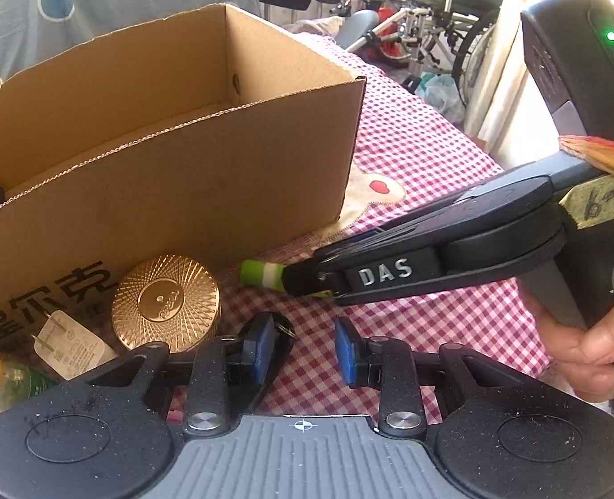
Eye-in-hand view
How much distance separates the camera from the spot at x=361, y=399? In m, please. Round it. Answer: 0.16 meters
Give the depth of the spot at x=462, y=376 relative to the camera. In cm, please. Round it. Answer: 8 centimeters
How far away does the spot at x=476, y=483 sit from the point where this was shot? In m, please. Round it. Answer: 0.04 meters
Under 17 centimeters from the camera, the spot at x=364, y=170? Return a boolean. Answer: False
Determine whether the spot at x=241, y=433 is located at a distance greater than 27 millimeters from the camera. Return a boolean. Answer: True
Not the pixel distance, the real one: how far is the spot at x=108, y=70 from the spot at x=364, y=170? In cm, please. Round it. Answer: 25 centimeters
